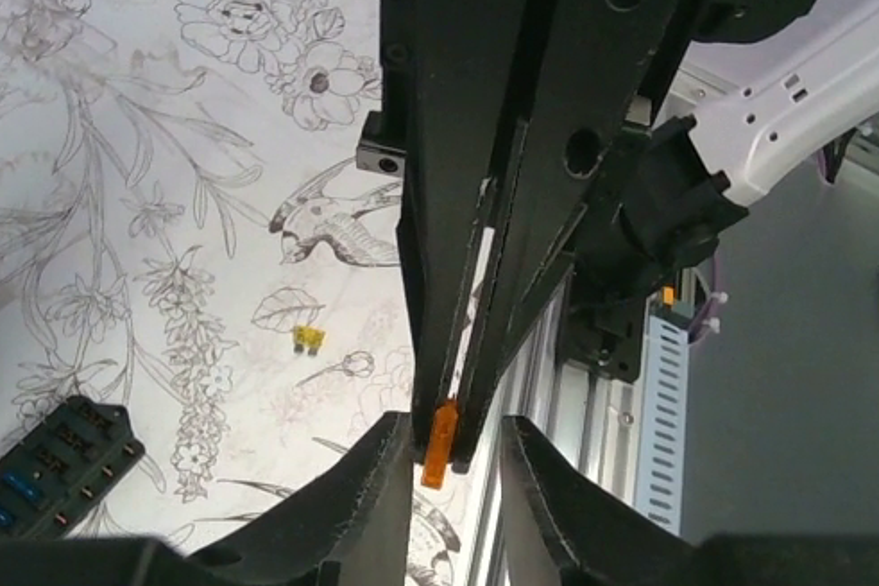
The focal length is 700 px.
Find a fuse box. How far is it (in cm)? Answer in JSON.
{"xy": [40, 472], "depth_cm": 35.5}
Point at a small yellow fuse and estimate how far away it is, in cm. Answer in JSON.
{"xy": [308, 339], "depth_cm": 46.9}
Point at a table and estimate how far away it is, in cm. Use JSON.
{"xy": [104, 180], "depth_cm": 46.3}
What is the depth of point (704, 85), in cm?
75.3
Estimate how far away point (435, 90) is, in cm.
14.4
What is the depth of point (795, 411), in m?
0.598
